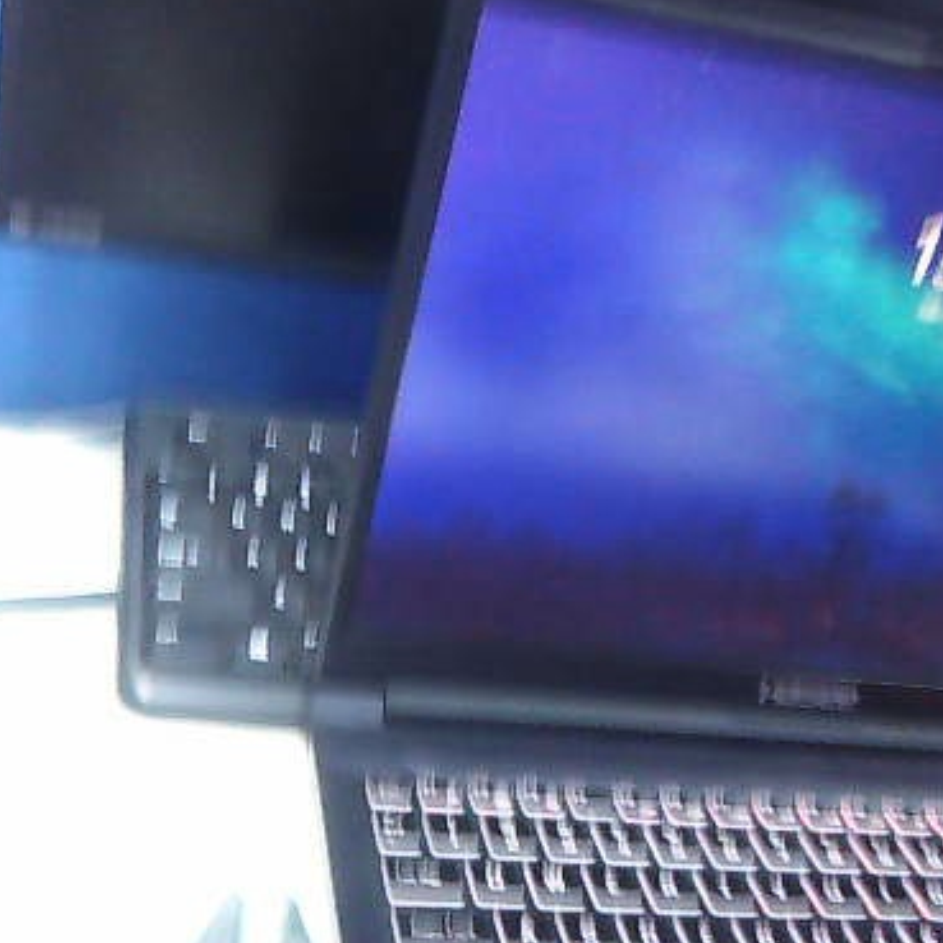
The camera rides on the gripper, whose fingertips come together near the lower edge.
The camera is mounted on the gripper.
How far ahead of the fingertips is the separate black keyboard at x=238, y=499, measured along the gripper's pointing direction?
327 mm.
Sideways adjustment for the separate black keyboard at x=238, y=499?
Left: 47 mm.
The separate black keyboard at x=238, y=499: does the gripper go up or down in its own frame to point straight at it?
Down.
